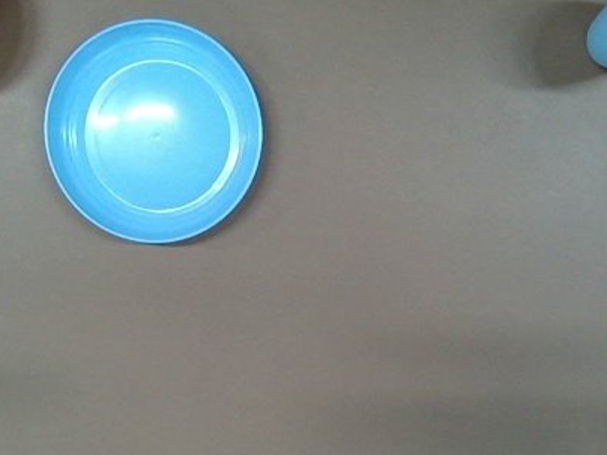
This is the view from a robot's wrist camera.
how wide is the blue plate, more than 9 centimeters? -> yes
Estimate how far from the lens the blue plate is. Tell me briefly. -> Seen from the camera, the blue plate lies at a depth of 54.4 centimeters.
